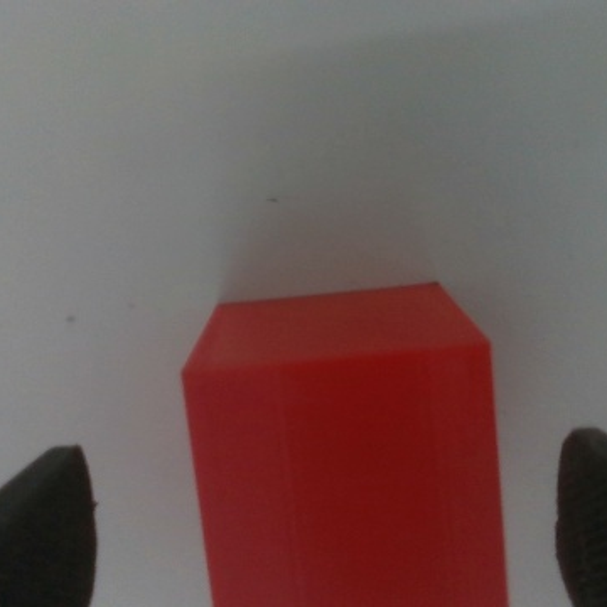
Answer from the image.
Q: How far is it, along the gripper's heading, from the fingertips to the cube at pixel (344, 442) in centimeters? Tell me briefly.
A: Roughly 1.5 cm.
Q: How far laterally do the gripper fingers have to travel to be aligned with the cube at pixel (344, 442) in centimeters? Tell me briefly.
A: 0.3 cm to the right, roughly.
